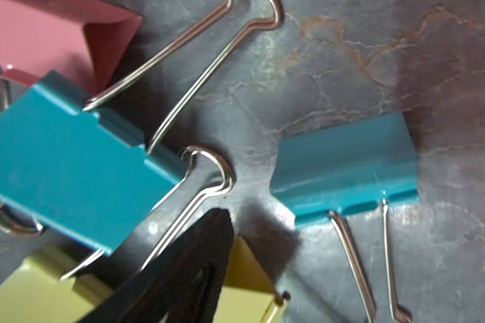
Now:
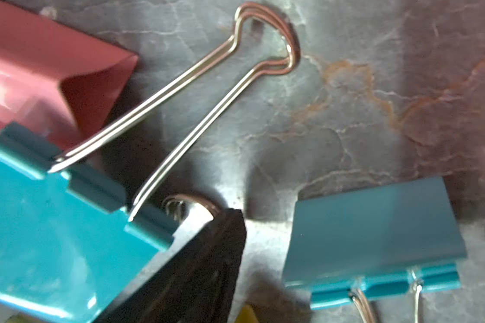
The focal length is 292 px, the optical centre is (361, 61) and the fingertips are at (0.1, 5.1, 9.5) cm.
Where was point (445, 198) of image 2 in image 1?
[406, 131]
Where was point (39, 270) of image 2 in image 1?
[76, 195]
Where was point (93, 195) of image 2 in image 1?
[118, 132]
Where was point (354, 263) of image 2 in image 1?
[330, 187]
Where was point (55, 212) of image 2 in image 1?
[88, 144]
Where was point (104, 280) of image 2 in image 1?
[128, 207]
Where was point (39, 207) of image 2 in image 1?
[75, 139]
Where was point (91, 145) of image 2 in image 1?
[111, 91]
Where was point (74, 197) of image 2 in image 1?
[103, 132]
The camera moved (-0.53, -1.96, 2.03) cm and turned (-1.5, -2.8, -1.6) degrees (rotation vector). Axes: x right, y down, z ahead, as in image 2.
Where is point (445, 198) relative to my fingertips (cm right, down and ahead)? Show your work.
In image 1: (406, 131)
Lens distortion: small
With the camera's turn undone = (406, 131) rotated by (1.5, 2.8, 1.6) degrees = (419, 125)
Shift in y = 125 - 198 = -73 px
Pixels from centre = 125 - 61 = 64 px
Depth = (focal length × move down - pixels from centre × move ahead) / shift = (292 × (-1.96) - 64 × 2.03) / (-73) = (-572.32 - 129.92) / (-73) = -702.24 / (-73) = 9.6 cm
Right of the camera ≈ 2.8 cm
Down from the camera ≈ 4.2 cm
From the fingertips = (right, down, depth) - fingertips = (2.8, 4.2, 9.6) - (0.1, 5.1, 9.5) = (2.7, -0.9, 0.1) cm
If I closed now, would that point be between the fingertips? maybe
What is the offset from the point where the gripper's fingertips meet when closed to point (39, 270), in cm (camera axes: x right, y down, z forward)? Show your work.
In image 1: (76, 195)
Lens distortion: small
With the camera's turn undone = (76, 195) rotated by (1.5, 2.8, 1.6) degrees = (102, 173)
Shift in y = 173 - 270 = -97 px
Pixels from centre = 173 - 61 = 112 px
Depth = (focal length × move down - pixels from centre × move ahead) / shift = (292 × (-1.96) - 112 × 2.03) / (-97) = (-572.32 - 227.36) / (-97) = -799.68 / (-97) = 8.2 cm
Right of the camera ≈ -9.1 cm
Down from the camera ≈ 5.5 cm
From the fingertips = (right, down, depth) - fingertips = (-9.1, 5.5, 8.2) - (0.1, 5.1, 9.5) = (-9.2, 0.4, -1.3) cm
If I closed now, would that point be between the fingertips? no
